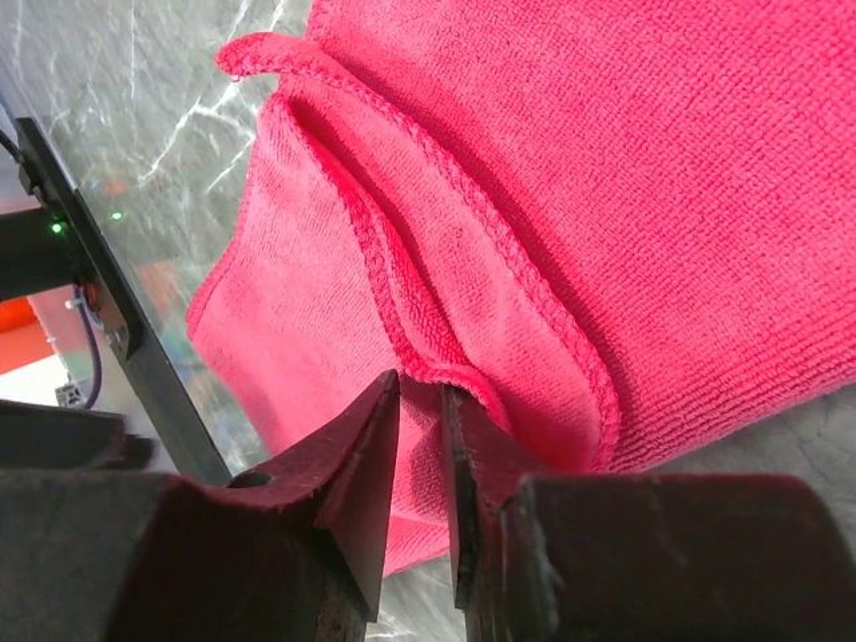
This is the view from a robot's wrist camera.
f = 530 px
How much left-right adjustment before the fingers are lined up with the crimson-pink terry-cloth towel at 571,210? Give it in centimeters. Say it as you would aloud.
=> Right: three centimetres
